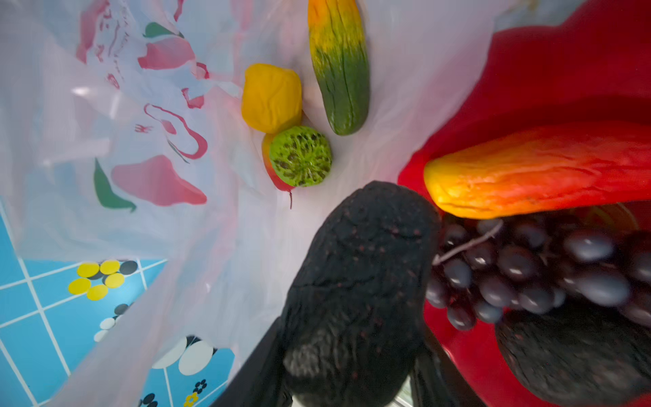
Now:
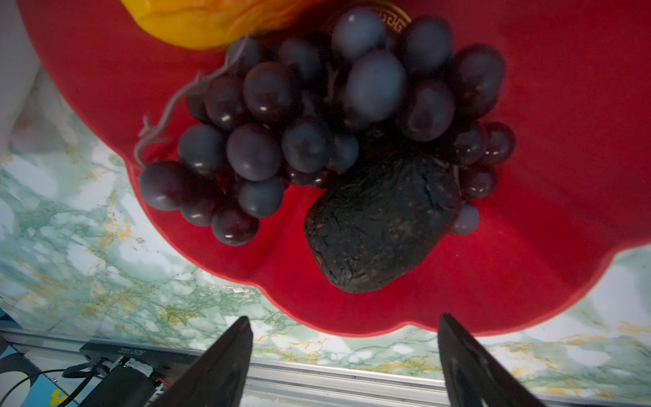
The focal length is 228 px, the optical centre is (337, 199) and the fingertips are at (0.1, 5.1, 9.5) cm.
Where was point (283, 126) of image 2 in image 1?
[523, 283]
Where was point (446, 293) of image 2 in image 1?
out of view
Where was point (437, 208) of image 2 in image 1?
[646, 376]
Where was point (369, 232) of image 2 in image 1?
[570, 363]
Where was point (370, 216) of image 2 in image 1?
[572, 352]
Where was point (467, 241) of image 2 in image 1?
out of view
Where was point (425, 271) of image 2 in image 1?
out of view
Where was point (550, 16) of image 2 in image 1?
out of view
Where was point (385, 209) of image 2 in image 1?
[590, 354]
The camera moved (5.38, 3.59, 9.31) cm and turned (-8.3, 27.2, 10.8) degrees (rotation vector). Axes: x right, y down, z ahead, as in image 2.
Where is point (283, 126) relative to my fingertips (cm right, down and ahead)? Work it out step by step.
Match in image 1: (523, 283)
Lens distortion: small
With the camera's turn undone = (523, 283) rotated by (8.3, -27.2, -10.8) degrees = (389, 215)
Disparity in x = 389 - 283 = 106 px
Pixels from centre = 389 - 337 = 52 px
Depth = (focal length × move right - pixels from centre × move ahead) / disparity = (228 × 5.38 - 52 × 9.31) / 106 = (1226.64 - 484.12) / 106 = 742.52 / 106 = 7.0 cm
Right of the camera ≈ -1.7 cm
Down from the camera ≈ -2.1 cm
From the fingertips = (right, down, depth) - fingertips = (-1.7, -2.1, 7.0) - (0.1, 5.1, 9.5) = (-1.8, -7.2, -2.5) cm
Between the fingers? no
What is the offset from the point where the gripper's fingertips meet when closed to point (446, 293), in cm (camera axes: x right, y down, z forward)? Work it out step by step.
Match in image 1: out of view, so can't triangulate
Depth ≈ 12.1 cm
Right of the camera ≈ 5.7 cm
Down from the camera ≈ 4.7 cm
From the fingertips = (right, down, depth) - fingertips = (5.7, 4.7, 12.1) - (0.1, 5.1, 9.5) = (5.6, -0.4, 2.6) cm
Between the fingers? no
